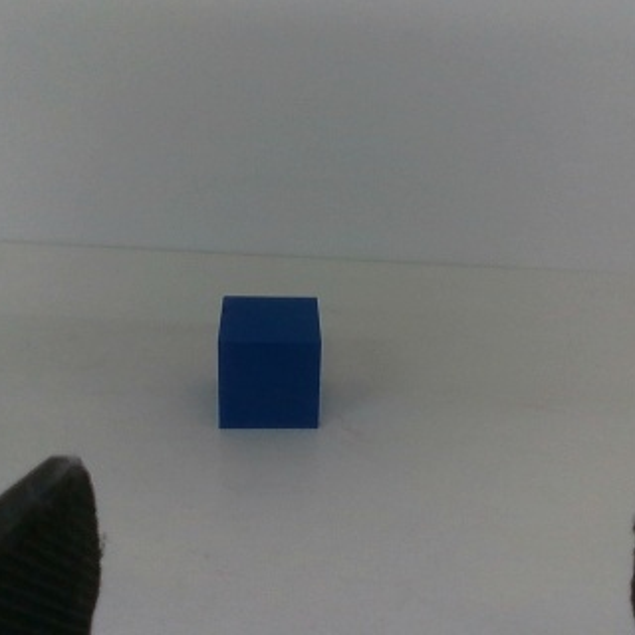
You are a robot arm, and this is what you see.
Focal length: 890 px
Query: Determine the left-right offset of the blue cube at (x=270, y=326) from the fingertips.
Result: Left 0.033m.
Query: What is the depth gap between the gripper fingertips and the blue cube at (x=270, y=326), along the approach direction only?
Result: ~0.309m.
